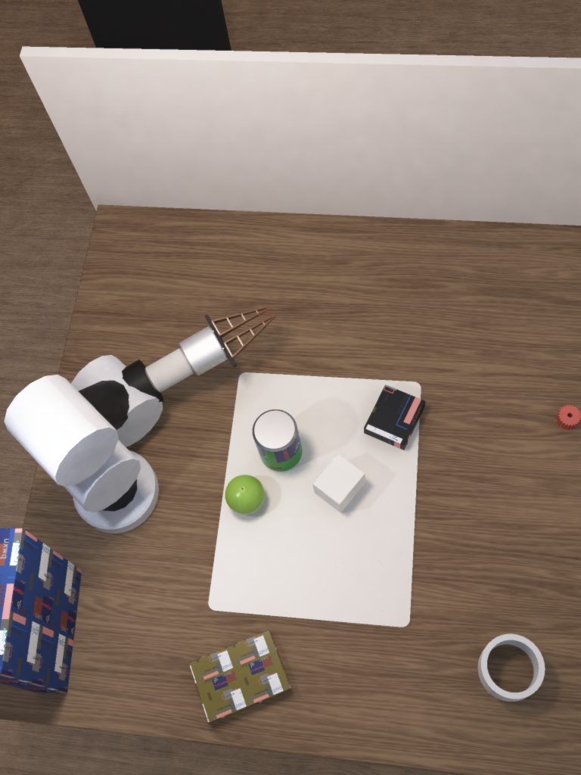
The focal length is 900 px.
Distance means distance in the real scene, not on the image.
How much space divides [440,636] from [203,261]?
0.82 metres

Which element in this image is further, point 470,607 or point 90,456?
point 470,607

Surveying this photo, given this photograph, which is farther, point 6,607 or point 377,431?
point 377,431

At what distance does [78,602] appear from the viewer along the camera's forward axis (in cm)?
149.5

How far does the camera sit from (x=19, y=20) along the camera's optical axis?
3.32 m

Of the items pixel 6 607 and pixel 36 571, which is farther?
pixel 36 571

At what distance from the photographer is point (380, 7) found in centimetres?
318.4

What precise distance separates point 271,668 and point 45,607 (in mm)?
359

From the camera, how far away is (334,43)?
313.6cm

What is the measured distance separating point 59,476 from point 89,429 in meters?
0.08

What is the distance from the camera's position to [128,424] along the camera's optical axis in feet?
4.89

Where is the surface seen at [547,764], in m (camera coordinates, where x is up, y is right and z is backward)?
(-0.557, 0.380, -1.335)

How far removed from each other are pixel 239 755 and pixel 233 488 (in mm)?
1060

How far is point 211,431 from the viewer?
1.60m

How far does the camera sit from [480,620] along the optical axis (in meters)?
1.43

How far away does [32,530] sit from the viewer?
5.094 ft

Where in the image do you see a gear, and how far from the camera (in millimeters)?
(568,417), 1525 millimeters

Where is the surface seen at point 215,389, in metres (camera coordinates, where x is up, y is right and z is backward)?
(-0.003, -0.136, -1.629)
